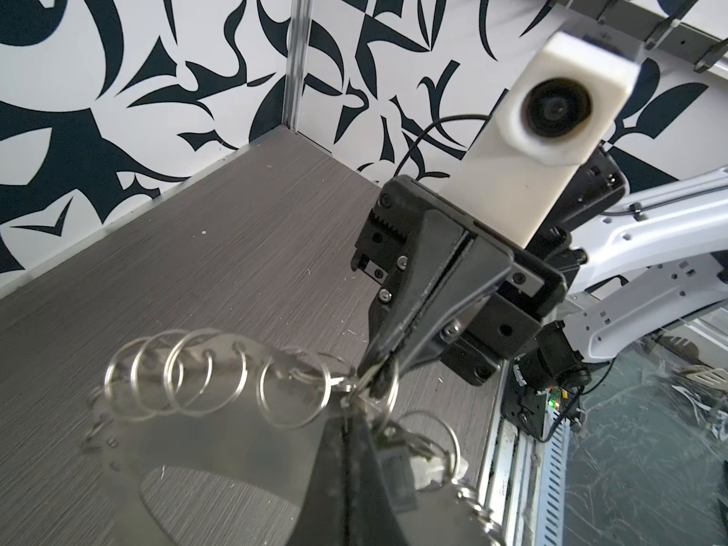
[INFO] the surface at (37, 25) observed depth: 33.3 centimeters
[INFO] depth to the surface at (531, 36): 55.7 centimeters
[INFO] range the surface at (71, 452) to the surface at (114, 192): 38.7 centimeters
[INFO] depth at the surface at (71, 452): 35.4 centimeters
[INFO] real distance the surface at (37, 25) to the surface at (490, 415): 80.7 centimeters
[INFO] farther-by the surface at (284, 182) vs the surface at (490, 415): 16.9 centimeters
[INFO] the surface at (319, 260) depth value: 62.0 centimeters
